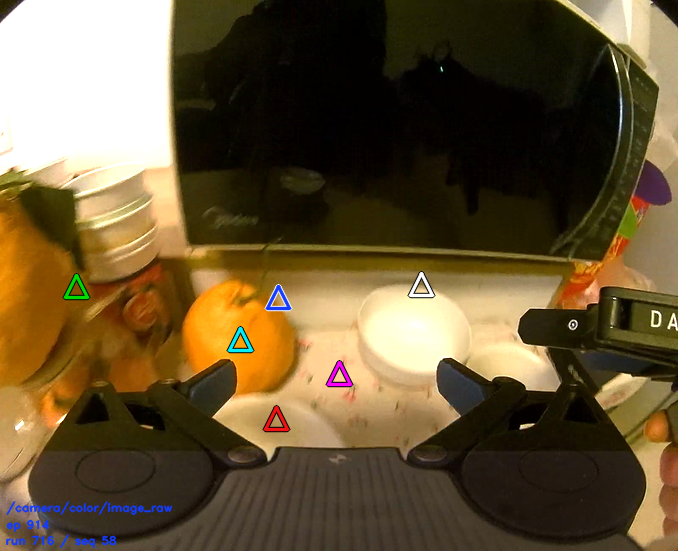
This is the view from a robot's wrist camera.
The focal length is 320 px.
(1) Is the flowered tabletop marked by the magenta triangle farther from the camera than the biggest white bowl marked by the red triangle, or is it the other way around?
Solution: the flowered tabletop
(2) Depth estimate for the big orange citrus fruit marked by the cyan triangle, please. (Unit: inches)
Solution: 8.6 inches
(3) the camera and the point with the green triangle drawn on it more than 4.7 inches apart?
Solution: yes
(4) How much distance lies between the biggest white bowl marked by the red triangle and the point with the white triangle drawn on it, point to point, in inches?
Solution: 8.1 inches
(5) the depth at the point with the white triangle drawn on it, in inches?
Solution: 13.1 inches
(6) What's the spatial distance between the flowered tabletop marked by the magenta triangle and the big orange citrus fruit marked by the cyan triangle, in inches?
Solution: 4.5 inches
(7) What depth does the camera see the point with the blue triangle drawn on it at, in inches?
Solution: 12.5 inches
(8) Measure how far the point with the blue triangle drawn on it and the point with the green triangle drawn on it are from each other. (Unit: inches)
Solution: 7.9 inches
